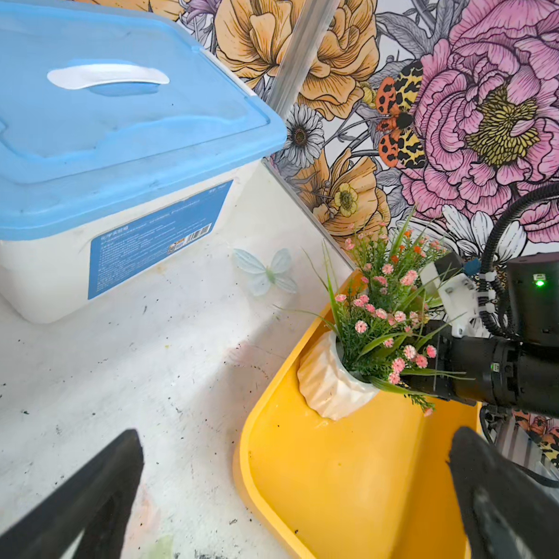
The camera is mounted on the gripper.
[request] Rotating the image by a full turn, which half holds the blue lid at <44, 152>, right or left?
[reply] Left.
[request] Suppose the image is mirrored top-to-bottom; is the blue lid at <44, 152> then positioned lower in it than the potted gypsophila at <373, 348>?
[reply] Yes.
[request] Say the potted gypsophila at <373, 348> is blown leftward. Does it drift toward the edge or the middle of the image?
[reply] The middle.
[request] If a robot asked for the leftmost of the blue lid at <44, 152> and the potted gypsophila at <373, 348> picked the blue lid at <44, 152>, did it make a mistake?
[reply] No.
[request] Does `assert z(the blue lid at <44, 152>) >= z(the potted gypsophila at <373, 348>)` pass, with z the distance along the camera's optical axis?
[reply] No.
